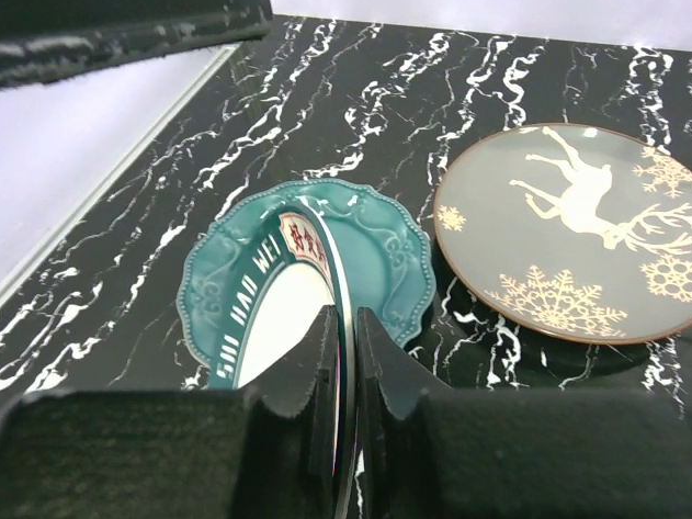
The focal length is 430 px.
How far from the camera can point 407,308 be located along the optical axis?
0.316 metres

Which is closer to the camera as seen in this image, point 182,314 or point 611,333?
point 611,333

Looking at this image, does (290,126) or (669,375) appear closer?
(669,375)

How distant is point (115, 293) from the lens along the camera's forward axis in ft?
1.271

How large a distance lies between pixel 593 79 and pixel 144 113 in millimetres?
534

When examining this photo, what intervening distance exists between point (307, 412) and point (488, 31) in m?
0.600

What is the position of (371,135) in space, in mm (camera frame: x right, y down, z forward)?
(27, -133, 461)

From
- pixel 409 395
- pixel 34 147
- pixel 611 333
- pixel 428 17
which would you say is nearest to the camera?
pixel 409 395

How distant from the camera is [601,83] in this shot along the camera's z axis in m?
0.457

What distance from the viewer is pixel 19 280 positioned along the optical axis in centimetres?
41.2

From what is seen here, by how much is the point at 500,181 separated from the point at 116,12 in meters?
0.351

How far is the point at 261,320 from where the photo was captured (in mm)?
248

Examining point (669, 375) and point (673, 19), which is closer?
point (669, 375)

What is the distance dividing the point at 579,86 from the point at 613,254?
0.775 feet

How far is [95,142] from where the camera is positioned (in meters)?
0.535

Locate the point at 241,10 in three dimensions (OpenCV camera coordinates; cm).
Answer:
(-2.0, -4.8, 8.2)

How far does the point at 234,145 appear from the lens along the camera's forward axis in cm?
48.2

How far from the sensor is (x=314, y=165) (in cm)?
44.6

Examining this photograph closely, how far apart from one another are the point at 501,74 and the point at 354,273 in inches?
12.30

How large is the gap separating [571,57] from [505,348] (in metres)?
0.378

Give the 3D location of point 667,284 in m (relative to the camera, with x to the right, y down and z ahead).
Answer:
(0.227, 0.018, 0.297)

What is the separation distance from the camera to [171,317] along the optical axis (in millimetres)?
365

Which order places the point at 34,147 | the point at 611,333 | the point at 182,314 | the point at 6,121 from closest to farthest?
the point at 611,333, the point at 182,314, the point at 6,121, the point at 34,147
